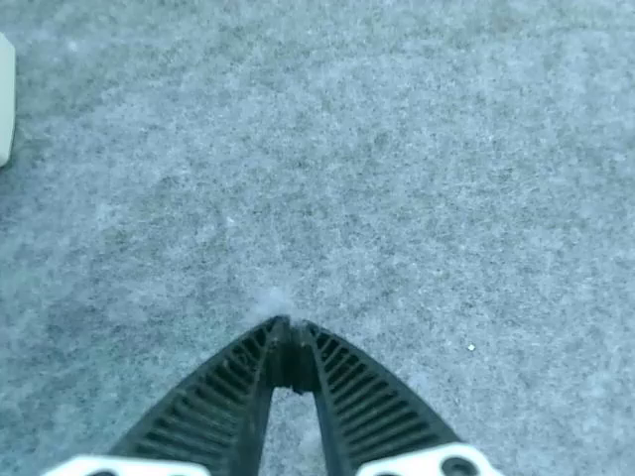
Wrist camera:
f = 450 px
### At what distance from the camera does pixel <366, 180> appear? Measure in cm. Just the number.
16.3

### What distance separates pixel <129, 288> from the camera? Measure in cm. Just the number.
14.9

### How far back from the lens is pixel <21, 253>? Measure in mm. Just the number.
148

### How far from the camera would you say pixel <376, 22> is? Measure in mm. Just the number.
179

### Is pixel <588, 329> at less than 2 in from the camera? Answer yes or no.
No

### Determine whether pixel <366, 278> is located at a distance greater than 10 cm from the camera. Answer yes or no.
Yes

